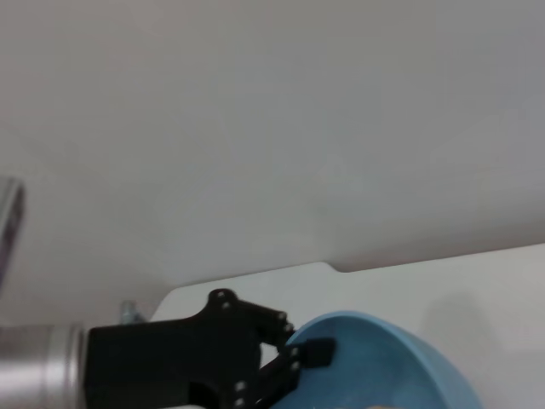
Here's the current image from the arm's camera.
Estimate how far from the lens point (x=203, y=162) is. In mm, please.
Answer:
Its depth is about 539 millimetres.
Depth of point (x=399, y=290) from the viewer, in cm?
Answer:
About 52.6 centimetres.
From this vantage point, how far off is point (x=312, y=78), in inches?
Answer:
About 16.2 inches from the camera.
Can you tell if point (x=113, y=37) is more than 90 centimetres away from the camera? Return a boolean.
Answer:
false
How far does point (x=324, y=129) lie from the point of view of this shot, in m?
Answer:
About 0.452 metres from the camera.
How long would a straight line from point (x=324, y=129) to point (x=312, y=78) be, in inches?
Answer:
Around 2.1 inches.
